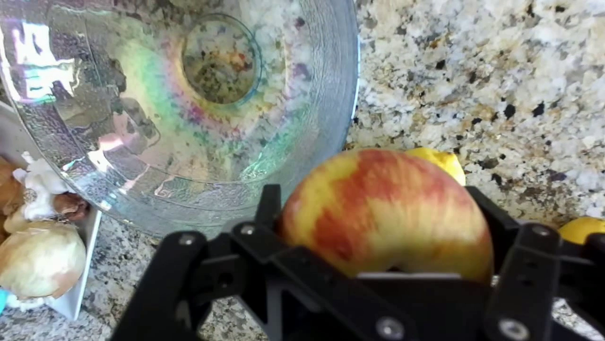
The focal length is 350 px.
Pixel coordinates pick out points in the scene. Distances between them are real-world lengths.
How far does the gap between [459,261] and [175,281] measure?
8.6 cm

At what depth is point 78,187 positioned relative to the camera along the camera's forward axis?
0.313m

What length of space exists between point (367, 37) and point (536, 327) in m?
0.279

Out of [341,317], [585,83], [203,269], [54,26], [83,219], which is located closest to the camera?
[341,317]

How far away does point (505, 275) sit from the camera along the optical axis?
89 millimetres

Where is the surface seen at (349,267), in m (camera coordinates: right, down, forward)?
(0.014, 0.031, 0.111)

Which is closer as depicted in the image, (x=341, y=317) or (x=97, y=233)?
(x=341, y=317)

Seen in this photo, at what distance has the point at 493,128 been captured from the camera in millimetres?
304

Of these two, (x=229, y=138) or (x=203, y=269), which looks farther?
(x=229, y=138)

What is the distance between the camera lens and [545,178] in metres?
0.307

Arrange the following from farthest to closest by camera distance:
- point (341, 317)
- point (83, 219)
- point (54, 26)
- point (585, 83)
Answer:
point (83, 219)
point (54, 26)
point (585, 83)
point (341, 317)

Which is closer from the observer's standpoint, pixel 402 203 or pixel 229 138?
pixel 402 203

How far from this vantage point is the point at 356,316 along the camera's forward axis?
0.072 metres

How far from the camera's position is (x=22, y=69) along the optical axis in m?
0.294

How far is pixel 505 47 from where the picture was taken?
0.927 feet

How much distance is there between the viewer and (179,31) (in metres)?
0.344

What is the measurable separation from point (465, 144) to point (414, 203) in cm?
23.1

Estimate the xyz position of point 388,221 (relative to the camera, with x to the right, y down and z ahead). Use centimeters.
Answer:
(2.7, 1.6, 11.2)

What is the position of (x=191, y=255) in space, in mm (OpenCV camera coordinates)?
(-33, 25, 101)

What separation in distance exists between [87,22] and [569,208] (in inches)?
18.95

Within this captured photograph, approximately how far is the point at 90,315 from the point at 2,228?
17.5 cm

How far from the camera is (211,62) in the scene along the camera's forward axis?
346 mm

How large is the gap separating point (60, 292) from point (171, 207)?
0.701 ft
